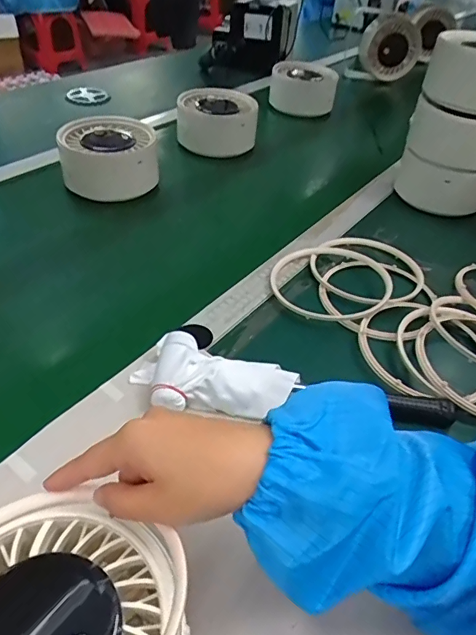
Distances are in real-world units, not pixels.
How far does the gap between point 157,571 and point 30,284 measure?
0.731m

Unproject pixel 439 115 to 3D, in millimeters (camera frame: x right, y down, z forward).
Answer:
(280, -281, 663)

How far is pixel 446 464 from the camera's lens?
0.914 feet

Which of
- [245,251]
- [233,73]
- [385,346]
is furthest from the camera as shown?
[233,73]

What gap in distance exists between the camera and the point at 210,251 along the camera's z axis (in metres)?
0.971

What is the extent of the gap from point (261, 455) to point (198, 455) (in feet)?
0.103

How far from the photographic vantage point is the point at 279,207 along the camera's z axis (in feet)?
3.794

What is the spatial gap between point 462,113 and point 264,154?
487mm

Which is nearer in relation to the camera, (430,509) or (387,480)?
(387,480)

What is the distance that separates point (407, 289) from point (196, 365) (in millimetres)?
301

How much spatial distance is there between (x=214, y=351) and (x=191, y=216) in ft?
1.445

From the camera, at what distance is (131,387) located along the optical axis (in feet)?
1.416

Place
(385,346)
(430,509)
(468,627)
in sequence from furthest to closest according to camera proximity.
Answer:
(385,346) → (468,627) → (430,509)

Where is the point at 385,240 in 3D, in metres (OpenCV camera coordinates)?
(0.199, -0.104, 0.644)

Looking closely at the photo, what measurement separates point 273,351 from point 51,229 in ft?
1.757

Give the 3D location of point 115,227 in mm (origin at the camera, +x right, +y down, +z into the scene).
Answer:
(-211, -155, 820)

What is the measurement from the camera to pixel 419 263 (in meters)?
0.611

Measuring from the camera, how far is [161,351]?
443 mm

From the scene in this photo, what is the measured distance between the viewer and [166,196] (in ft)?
2.610

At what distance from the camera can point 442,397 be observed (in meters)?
0.442

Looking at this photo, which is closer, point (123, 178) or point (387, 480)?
point (387, 480)

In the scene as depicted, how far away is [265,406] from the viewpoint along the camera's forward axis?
1.347ft

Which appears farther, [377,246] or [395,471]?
[377,246]
